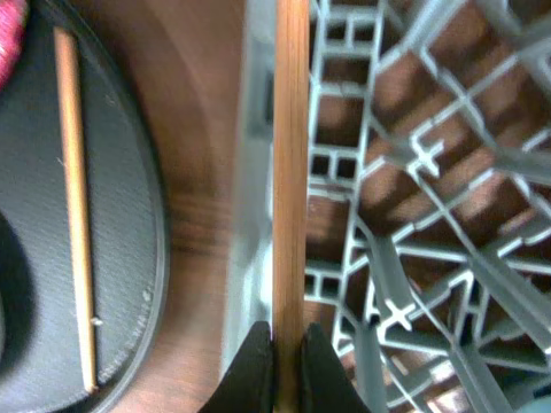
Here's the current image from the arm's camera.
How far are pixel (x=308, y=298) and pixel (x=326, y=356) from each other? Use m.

0.143

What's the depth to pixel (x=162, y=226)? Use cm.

23.2

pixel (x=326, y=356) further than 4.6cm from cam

yes

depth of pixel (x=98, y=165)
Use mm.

242

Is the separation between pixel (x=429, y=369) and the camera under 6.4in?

no

